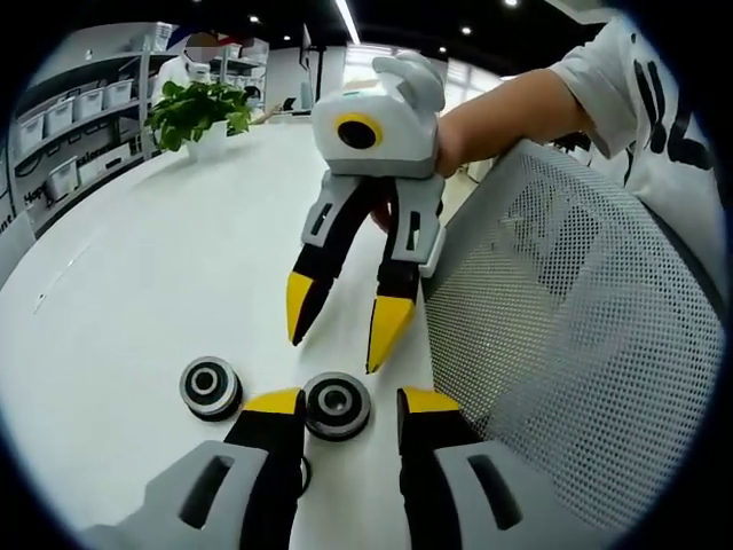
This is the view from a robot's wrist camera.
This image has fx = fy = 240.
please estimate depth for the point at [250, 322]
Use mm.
I'd say 182 mm.

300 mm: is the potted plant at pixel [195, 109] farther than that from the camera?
yes

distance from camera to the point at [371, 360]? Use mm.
Close to 137 mm.

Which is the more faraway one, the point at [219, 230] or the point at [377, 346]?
The point at [219, 230] is the more distant one.

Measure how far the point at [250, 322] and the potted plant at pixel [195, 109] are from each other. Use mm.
I'd say 702 mm.

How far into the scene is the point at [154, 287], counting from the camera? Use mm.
190 mm from the camera.

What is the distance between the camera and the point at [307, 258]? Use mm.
That's 163 mm.

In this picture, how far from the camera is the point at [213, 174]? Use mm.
Maybe 468 mm.

